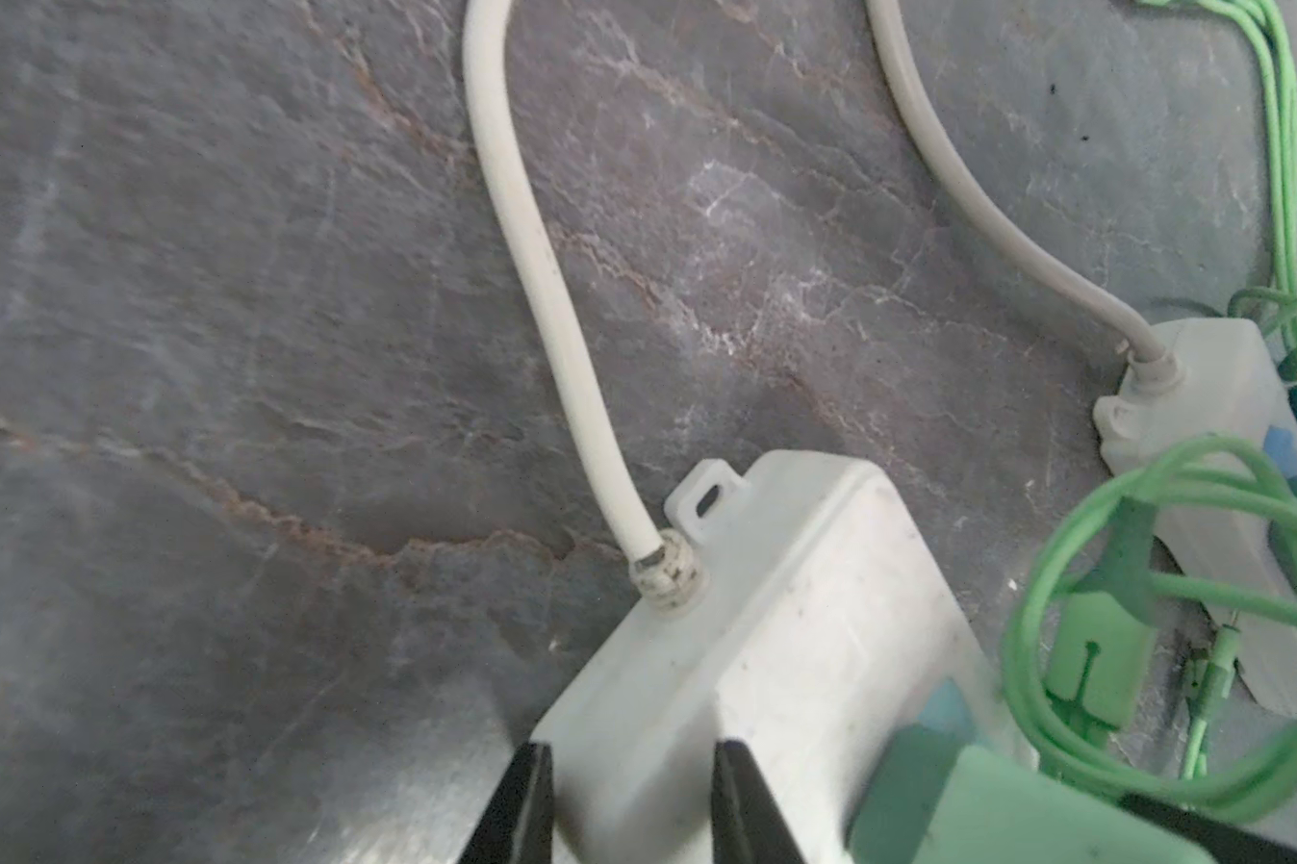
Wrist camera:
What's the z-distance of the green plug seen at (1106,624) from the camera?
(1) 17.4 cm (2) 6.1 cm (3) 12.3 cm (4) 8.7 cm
3
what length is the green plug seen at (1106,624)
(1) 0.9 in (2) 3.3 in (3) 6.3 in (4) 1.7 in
4
